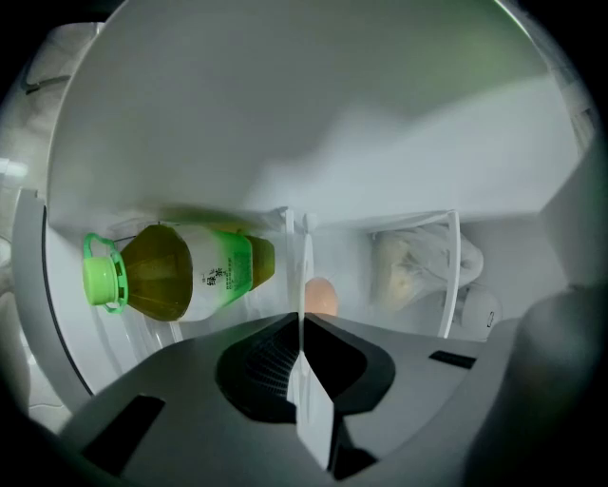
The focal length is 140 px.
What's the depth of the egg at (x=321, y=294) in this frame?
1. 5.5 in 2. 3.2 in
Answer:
1
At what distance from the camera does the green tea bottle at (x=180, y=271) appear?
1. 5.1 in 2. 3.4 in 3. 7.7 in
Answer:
2
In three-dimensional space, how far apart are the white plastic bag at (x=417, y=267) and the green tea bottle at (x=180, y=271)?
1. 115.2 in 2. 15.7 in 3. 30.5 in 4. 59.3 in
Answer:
2
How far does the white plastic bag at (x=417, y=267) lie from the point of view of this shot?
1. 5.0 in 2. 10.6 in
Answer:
2
